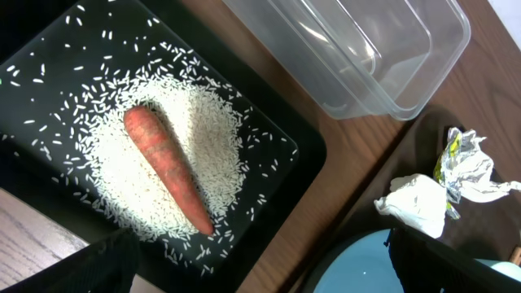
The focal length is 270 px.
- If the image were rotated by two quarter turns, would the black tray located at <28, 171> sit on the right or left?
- right
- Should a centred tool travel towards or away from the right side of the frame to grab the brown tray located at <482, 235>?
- towards
